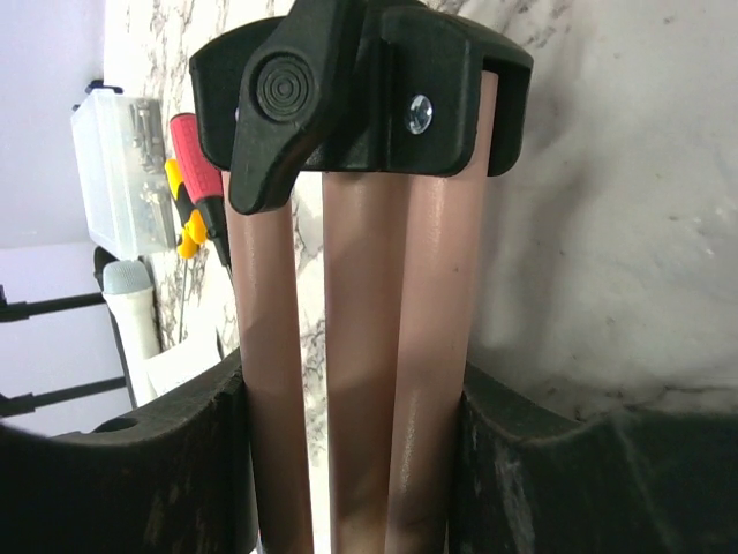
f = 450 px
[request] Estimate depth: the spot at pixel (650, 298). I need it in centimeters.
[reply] 9.4 cm.
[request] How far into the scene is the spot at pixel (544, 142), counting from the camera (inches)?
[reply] About 4.2 in.
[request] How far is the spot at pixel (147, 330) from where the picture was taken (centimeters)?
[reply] The camera is 49.1 cm from the spot at pixel (147, 330).
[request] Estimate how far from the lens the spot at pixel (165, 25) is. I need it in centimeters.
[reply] 32.2 cm, roughly.
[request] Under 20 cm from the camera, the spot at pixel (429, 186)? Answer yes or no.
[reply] yes
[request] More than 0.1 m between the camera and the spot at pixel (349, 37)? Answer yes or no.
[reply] no
